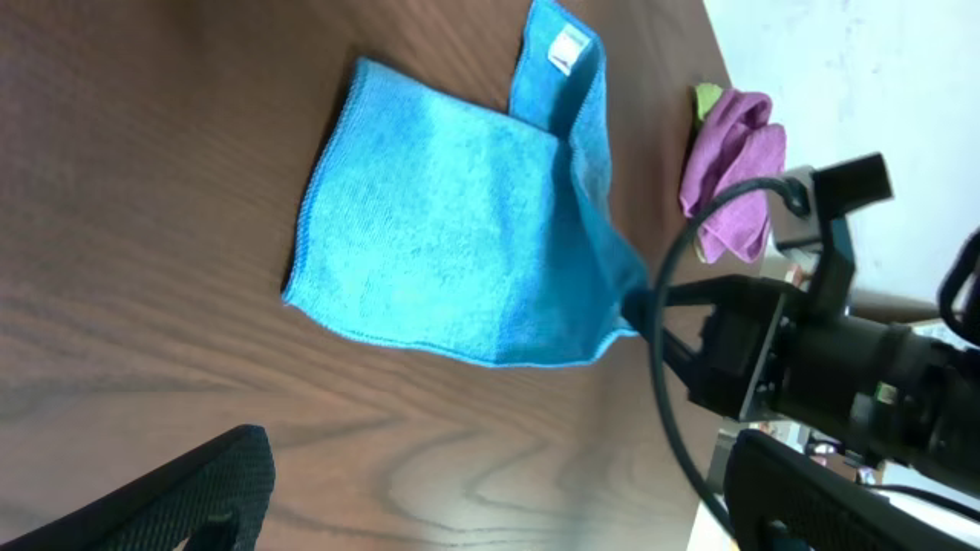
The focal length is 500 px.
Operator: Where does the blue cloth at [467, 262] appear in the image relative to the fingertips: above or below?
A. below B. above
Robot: B
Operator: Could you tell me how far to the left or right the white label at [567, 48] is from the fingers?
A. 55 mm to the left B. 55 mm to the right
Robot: B
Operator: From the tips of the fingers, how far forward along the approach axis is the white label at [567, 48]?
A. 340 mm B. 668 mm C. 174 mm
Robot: A
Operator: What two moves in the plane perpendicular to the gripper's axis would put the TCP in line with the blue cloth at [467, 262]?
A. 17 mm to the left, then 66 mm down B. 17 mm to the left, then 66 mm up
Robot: A
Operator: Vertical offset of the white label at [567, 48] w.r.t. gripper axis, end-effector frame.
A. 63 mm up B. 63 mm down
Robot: A
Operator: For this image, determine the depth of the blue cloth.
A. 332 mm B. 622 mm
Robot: A
